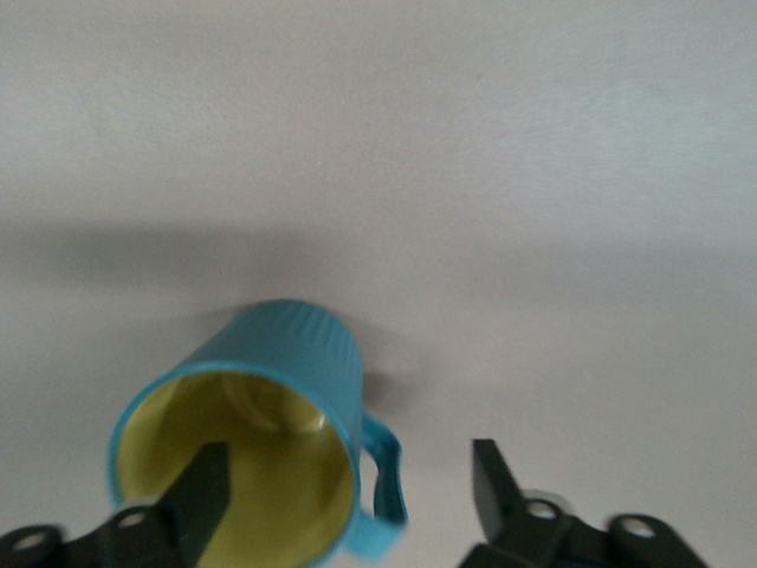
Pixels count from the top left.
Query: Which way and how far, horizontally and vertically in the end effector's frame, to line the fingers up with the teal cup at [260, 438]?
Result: 4.7 cm to the left, 2.0 cm down.
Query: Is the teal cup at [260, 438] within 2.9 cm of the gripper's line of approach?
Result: Nope
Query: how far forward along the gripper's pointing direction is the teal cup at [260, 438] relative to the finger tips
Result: 5.5 cm.
